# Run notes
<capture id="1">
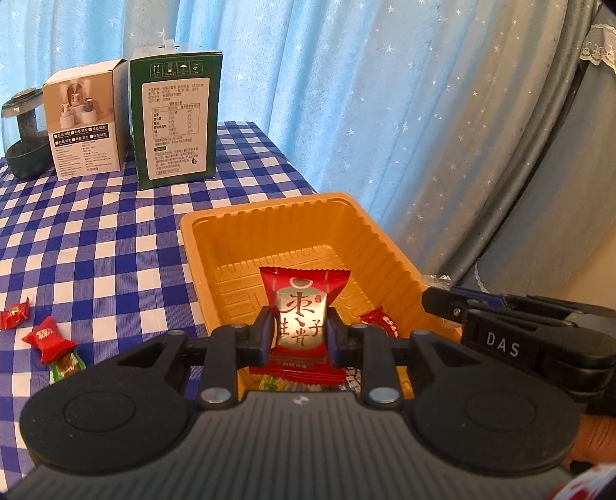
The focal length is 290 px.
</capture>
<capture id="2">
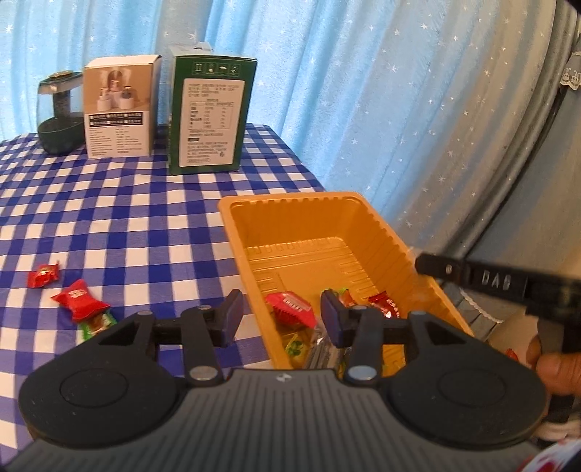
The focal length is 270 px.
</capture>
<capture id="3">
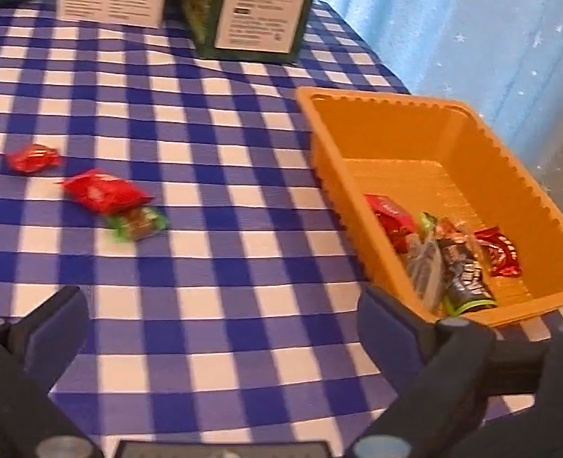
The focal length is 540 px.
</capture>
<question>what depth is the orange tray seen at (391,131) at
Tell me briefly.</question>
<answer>Roughly 53.8 centimeters from the viewpoint.</answer>
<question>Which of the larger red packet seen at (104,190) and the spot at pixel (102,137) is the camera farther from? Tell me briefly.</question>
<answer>I'd go with the spot at pixel (102,137).</answer>
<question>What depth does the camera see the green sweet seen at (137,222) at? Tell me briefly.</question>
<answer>Maybe 38.8 centimeters.</answer>
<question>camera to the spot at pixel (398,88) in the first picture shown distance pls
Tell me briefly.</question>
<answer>It's roughly 65.9 centimeters from the lens.</answer>
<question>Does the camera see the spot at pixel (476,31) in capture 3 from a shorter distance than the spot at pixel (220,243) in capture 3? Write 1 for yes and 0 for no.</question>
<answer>0</answer>
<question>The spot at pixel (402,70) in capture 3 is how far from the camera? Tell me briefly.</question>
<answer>101.0 centimeters.</answer>
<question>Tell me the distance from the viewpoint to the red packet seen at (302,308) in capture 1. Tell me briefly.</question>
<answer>13.7 centimeters, roughly.</answer>
